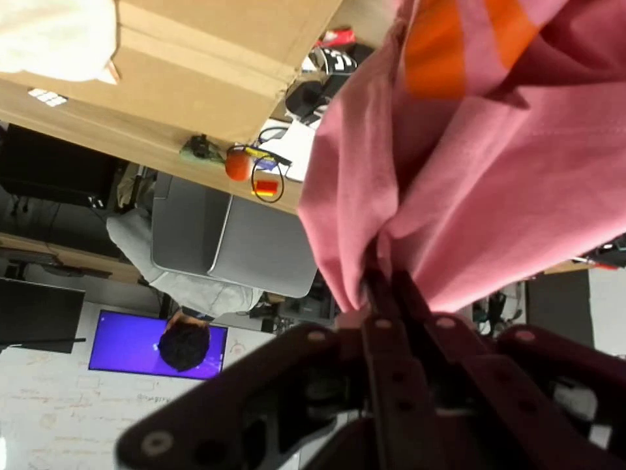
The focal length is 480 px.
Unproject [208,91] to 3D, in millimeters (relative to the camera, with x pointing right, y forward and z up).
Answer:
(-120, 547, 164)

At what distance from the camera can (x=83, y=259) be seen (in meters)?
2.71

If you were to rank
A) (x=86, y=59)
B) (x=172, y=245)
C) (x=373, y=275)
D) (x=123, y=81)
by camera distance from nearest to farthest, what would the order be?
(x=373, y=275)
(x=86, y=59)
(x=123, y=81)
(x=172, y=245)

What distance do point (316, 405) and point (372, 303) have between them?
0.120 feet

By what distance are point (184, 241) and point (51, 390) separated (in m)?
1.86

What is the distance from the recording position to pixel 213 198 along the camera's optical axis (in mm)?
1806

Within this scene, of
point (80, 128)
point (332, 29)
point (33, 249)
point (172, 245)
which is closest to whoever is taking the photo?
point (332, 29)

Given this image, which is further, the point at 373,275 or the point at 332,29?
the point at 332,29

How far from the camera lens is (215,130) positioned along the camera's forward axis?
636 millimetres

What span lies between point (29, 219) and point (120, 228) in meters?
1.52

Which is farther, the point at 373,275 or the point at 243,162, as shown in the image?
the point at 243,162

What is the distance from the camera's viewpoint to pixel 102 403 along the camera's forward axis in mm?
3023

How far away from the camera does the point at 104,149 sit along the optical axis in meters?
1.34

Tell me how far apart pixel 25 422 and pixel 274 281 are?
208.7 cm

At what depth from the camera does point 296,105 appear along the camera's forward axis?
3.176 feet

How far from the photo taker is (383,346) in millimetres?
116

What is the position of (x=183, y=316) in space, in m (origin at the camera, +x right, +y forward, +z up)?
(-0.519, 1.898, -0.325)

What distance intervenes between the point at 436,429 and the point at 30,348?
315.3cm

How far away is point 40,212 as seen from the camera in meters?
2.99

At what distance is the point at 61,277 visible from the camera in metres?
2.99

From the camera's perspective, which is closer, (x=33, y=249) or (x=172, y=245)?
(x=172, y=245)

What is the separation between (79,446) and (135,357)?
648 mm

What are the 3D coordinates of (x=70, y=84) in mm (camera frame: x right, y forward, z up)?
(-287, 561, 178)
